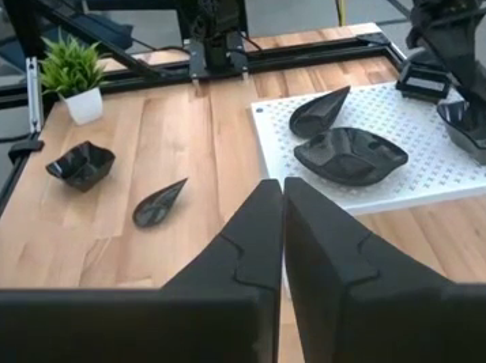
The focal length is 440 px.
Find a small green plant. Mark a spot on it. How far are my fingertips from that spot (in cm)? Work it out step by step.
Where the fingertips would meet: at (283, 195), depth: about 10.9 cm
Small green plant: at (71, 68), depth: about 78.6 cm
Forward = object depth - fingertip depth = 78.6 - 10.9 = 67.7 cm
Right of the fingertips: about -31.2 cm
Down from the fingertips: about -11.1 cm
Total distance = sqrt(forward^2 + right^2 + down^2) = sqrt(67.7^2 + (-31.2)^2 + (-11.1)^2) = 75.4 cm
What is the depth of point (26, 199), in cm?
68.2
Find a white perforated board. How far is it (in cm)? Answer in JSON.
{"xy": [440, 177], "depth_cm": 44.6}
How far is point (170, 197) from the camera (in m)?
0.632
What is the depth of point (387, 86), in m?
0.598
